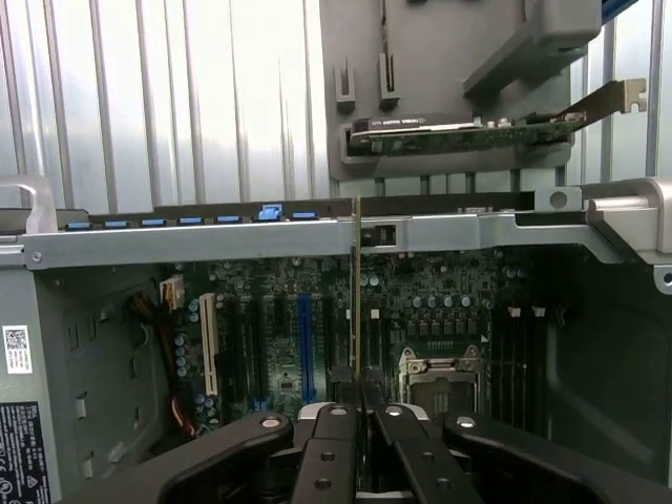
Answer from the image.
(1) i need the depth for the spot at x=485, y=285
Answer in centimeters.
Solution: Looks like 35.4 cm.
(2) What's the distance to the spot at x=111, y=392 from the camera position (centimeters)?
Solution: 27.5 cm.
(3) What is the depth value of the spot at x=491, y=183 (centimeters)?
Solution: About 36.1 cm from the camera.
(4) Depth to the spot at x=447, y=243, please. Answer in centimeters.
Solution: It's about 19.9 cm away.
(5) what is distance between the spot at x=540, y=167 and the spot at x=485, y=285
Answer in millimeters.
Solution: Close to 114 mm.
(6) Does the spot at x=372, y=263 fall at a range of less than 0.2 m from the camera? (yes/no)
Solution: No
